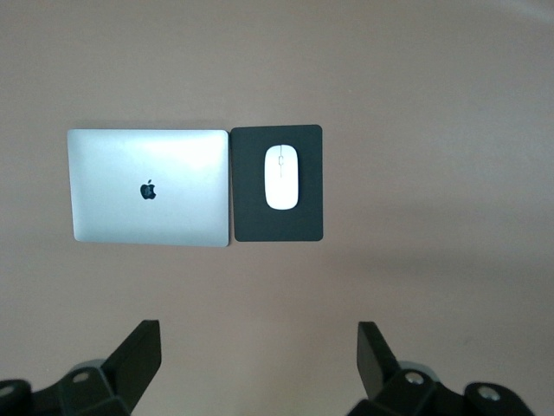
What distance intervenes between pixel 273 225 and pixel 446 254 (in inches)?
12.47

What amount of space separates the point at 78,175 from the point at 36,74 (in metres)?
0.196

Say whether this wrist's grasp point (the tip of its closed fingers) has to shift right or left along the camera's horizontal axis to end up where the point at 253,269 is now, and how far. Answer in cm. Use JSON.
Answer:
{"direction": "left", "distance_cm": 4.0}

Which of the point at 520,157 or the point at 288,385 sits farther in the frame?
the point at 288,385

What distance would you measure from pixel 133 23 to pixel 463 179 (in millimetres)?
644

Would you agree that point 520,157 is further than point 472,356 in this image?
No

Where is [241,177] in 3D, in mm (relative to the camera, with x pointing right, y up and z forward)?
(-69, 63, 611)

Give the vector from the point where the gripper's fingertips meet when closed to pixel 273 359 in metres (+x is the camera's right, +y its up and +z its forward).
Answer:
(-0.003, -0.226, 0.489)

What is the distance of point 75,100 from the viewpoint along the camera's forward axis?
0.614 metres

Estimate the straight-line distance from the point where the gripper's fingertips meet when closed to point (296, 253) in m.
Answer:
0.461

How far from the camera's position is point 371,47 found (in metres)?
0.568

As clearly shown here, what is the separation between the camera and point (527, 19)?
54.7cm

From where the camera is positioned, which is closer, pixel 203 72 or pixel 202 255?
pixel 203 72

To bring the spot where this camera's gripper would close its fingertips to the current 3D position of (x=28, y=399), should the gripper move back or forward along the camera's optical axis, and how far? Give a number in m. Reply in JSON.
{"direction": "back", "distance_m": 0.066}

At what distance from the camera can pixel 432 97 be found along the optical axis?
57.2 cm

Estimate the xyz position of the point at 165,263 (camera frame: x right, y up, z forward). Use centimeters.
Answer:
(-21.9, -10.0, 64.3)

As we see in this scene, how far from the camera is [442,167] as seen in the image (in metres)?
0.586

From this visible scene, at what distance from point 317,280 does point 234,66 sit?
0.414 metres

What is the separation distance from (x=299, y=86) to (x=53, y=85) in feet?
1.491

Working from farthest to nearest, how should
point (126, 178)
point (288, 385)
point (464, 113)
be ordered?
point (288, 385)
point (126, 178)
point (464, 113)

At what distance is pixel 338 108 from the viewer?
58.5 centimetres

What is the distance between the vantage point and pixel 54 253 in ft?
2.152

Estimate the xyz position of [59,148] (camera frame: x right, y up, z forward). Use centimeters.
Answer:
(-41.6, 11.9, 62.8)

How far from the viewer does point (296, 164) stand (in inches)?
23.17

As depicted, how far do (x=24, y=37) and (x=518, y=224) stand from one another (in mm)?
949

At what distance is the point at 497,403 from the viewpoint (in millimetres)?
91

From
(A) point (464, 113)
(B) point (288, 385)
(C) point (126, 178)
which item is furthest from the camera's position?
(B) point (288, 385)
